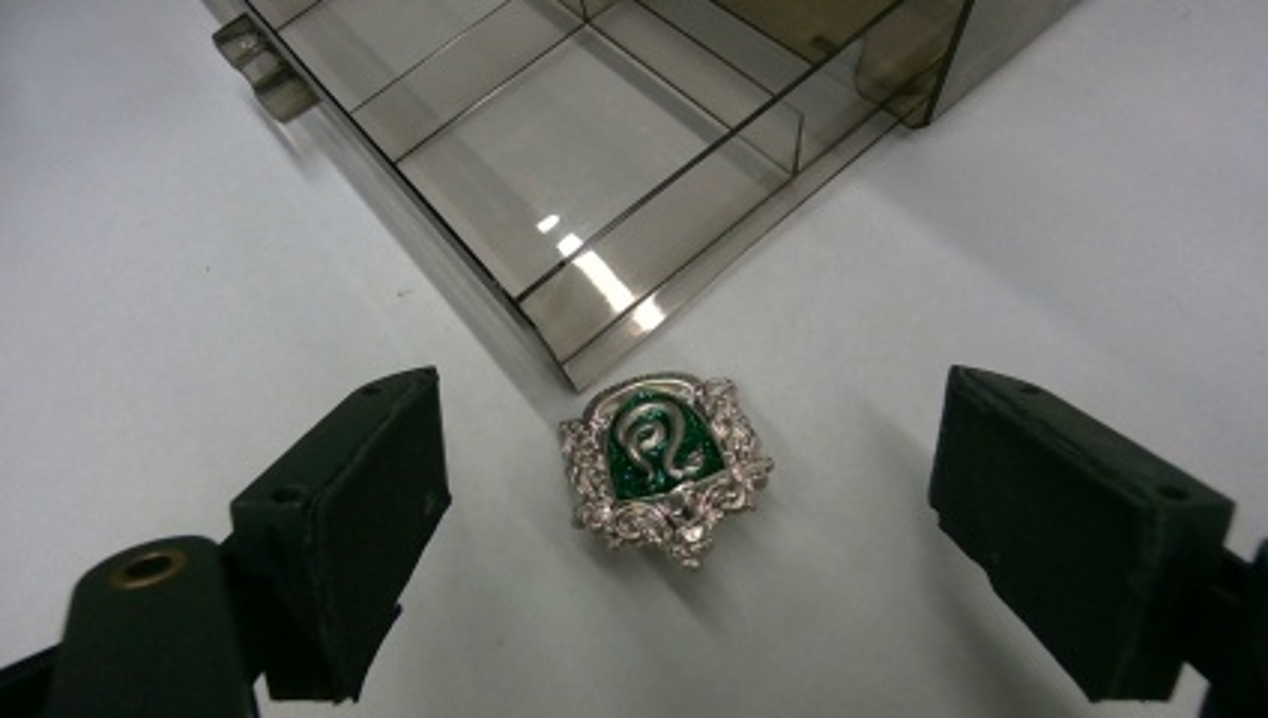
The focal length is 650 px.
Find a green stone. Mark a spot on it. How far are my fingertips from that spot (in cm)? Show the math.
Where the fingertips would meet: pixel (684, 396), depth ≈ 11.2 cm
Green stone: pixel (653, 465), depth ≈ 10.7 cm
Ahead = object depth - fingertip depth = 10.7 - 11.2 = -0.5 cm
Right of the fingertips ≈ -0.5 cm
Down from the fingertips ≈ 1.1 cm
Total distance = √(ahead² + right² + down²) = √((-0.5)² + (-0.5)² + 1.1²) = 1.3 cm
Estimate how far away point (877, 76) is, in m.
0.132
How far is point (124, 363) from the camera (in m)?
0.143
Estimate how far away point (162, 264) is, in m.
0.155
